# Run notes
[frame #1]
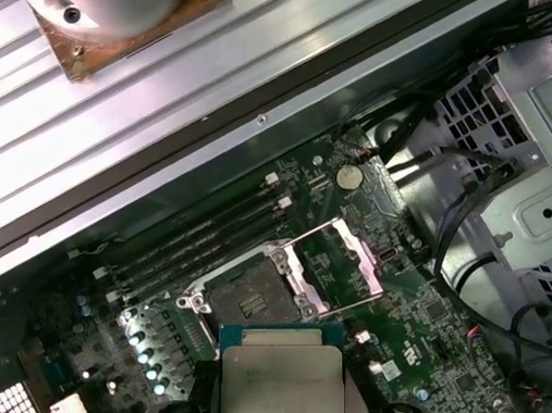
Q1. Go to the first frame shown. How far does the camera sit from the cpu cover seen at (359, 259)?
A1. 33.8 centimetres.

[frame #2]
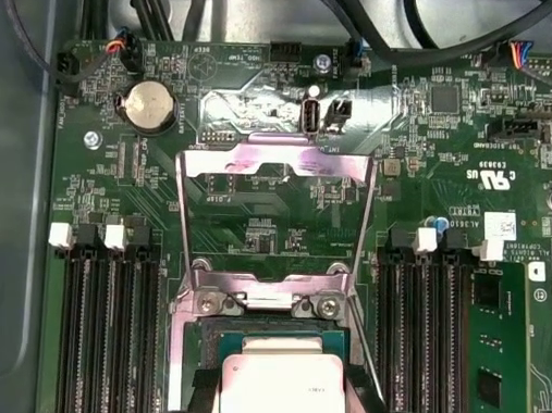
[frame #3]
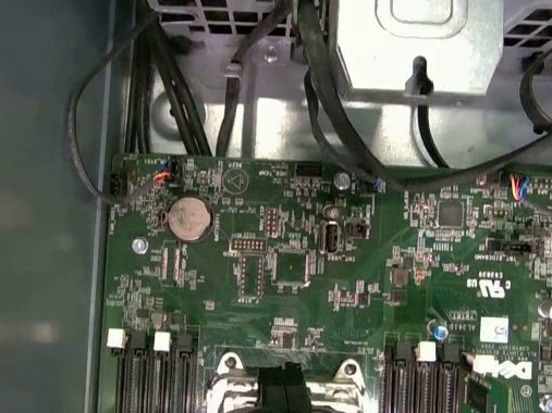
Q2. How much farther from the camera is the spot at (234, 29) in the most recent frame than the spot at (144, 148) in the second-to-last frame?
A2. 3.2 centimetres.

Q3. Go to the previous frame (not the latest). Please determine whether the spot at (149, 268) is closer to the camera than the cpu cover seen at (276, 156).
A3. No.

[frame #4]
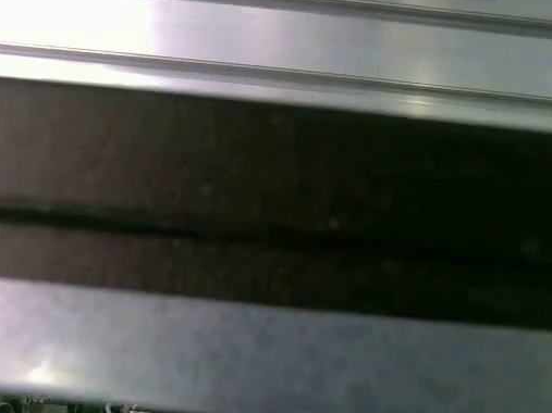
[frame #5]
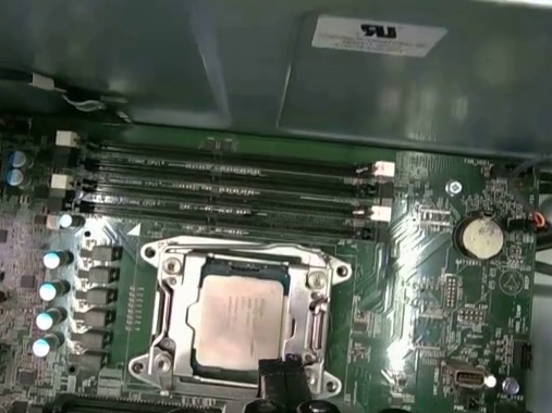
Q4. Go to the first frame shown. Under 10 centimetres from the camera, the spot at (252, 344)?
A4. No.

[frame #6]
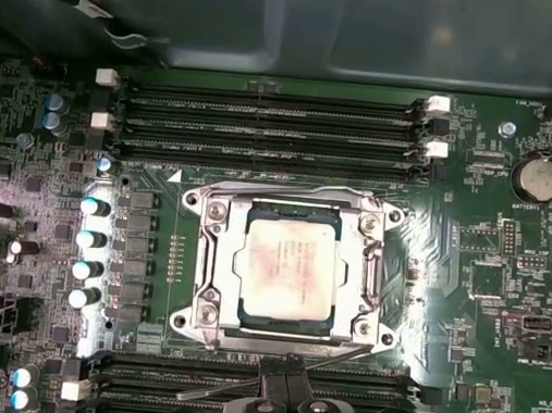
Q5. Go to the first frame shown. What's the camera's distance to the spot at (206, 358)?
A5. 33.4 centimetres.

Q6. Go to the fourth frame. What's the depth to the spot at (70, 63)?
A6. 20.5 centimetres.

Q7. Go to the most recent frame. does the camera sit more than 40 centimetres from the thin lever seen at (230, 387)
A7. No.

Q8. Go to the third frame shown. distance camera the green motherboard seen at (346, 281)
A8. 20.4 centimetres.

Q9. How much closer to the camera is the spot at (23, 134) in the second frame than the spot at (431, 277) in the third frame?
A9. 4.9 centimetres.

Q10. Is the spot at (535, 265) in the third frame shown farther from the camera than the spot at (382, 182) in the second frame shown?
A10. Yes.

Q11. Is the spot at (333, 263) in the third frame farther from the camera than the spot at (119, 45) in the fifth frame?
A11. Yes.

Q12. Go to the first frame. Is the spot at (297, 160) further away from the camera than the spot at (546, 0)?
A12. Yes.

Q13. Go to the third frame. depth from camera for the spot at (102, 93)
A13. 19.4 centimetres.

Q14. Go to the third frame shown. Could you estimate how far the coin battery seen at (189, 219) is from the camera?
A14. 19.9 centimetres.

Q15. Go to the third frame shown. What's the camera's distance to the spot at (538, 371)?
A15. 20.4 centimetres.

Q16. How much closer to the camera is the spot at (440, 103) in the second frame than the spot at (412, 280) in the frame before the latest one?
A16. 3.1 centimetres.

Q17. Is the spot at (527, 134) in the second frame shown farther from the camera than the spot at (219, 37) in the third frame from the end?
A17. No.

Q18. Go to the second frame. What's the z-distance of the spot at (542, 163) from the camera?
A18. 18.3 centimetres.

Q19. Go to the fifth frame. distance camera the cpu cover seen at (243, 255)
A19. 20.8 centimetres.

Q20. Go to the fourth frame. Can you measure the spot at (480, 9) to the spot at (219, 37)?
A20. 13.0 centimetres.

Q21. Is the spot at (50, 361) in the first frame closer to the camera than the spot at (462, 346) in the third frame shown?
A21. No.

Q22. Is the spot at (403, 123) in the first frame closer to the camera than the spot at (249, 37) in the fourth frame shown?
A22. No.

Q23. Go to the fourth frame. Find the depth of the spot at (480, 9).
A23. 21.7 centimetres.

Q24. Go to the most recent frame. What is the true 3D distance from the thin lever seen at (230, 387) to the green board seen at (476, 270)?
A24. 12.3 centimetres.

